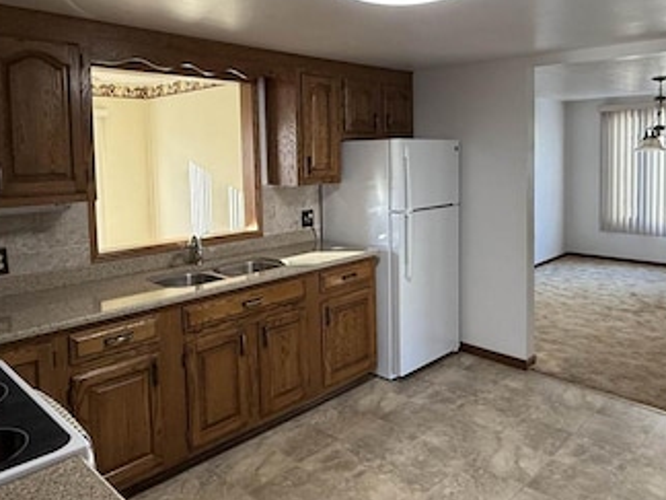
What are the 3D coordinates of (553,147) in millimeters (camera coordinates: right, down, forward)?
(3026, -1419, 7313)

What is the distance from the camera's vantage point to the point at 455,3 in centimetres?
228

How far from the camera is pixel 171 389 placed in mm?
2788

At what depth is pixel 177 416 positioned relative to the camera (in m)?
2.83

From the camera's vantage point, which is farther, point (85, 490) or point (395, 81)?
point (395, 81)

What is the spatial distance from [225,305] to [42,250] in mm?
916

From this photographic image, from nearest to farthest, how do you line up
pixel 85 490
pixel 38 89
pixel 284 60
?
pixel 85 490
pixel 38 89
pixel 284 60

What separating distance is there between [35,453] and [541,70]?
4.35 meters

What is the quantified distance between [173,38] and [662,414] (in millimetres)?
3518

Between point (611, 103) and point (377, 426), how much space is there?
5804mm

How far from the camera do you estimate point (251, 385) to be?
10.3 feet

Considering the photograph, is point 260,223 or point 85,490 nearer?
point 85,490

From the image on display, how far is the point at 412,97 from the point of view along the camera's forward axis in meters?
4.32

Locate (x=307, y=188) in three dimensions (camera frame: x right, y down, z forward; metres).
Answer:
(-0.17, -0.46, 3.99)

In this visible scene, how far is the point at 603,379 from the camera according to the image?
3772mm

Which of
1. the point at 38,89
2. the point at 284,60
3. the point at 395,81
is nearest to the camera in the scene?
the point at 38,89

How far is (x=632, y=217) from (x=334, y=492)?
6.13 meters

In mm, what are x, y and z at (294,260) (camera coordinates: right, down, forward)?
(-227, 46, 3549)

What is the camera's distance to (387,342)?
3.82 metres

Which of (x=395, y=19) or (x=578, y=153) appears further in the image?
(x=578, y=153)

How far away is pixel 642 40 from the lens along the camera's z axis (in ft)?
10.1

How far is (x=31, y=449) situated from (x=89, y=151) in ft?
5.40

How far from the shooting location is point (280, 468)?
2925 mm
